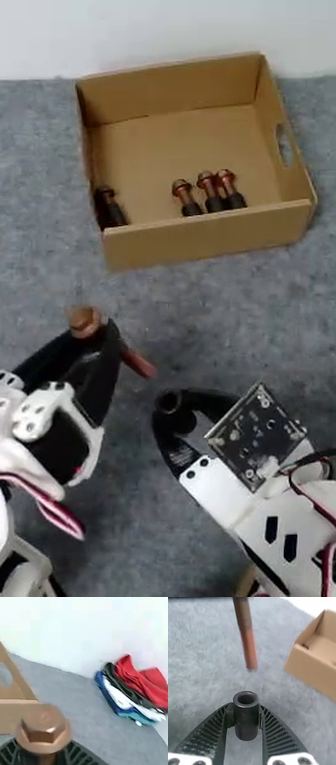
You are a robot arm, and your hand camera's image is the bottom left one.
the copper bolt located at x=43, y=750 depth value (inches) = 4.4
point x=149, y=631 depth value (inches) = 30.1
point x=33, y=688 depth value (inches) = 21.9
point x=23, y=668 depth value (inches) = 23.3
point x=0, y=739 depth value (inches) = 15.3
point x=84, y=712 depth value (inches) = 24.0
